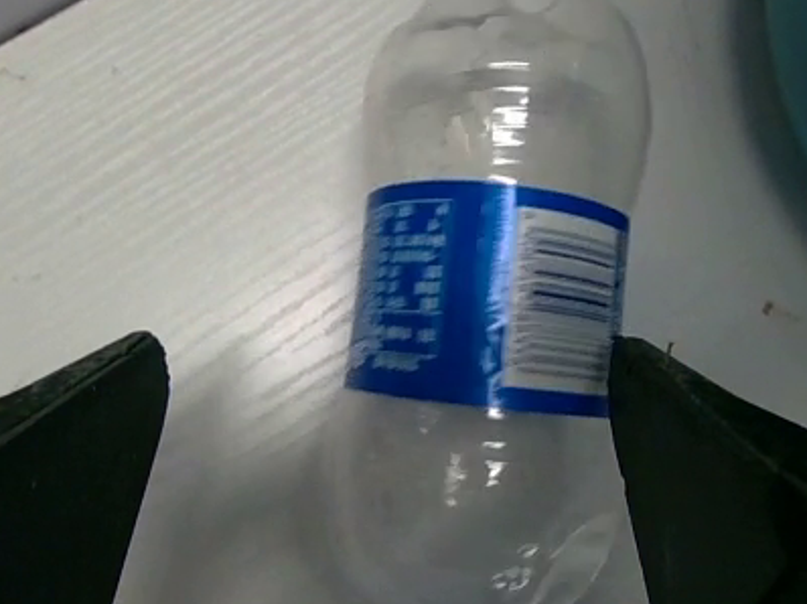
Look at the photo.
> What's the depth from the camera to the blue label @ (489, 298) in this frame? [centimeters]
13.8cm
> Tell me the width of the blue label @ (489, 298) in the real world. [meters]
0.049m
